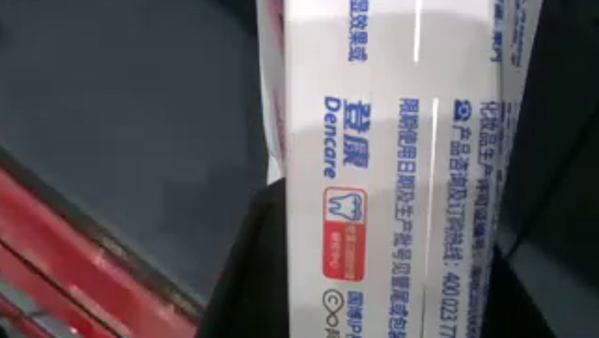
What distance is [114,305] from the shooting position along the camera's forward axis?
10.62 inches

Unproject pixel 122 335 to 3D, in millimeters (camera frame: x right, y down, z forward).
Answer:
(-82, 77, 274)

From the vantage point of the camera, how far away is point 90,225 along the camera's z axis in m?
0.277

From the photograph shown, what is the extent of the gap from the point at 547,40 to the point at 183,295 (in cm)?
27.6

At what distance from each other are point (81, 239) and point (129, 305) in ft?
0.122

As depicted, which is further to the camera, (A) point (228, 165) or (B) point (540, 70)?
(B) point (540, 70)

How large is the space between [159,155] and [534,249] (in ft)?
0.660

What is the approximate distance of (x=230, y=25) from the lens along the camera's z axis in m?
0.340

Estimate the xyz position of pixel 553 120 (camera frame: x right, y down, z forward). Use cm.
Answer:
(14.9, -2.8, 36.2)

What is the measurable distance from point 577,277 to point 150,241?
22.2 centimetres

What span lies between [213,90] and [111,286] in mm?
113

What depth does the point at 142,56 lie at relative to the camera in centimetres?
32.1

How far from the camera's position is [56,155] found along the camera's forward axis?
0.947 ft

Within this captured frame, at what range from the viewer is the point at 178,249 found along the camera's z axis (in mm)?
280

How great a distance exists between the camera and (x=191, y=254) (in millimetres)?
280

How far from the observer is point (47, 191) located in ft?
0.919

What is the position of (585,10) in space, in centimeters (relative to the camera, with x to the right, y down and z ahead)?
(17.5, -9.7, 38.4)

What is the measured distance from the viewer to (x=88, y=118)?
300 millimetres

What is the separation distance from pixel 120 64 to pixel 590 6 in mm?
281
